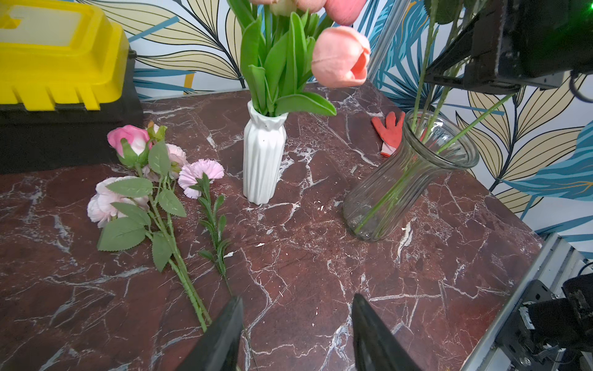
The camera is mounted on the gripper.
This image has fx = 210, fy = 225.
Query: If you measured from the camera, would the pink tulip near (342, 48) or the white ribbed vase near (264, 139) be closer?
[A] the white ribbed vase
[B] the pink tulip
Result: [B] the pink tulip
Query: Ignore everything else; how wide is the pink tulip near (342, 48)? Round it.
Result: 4 centimeters
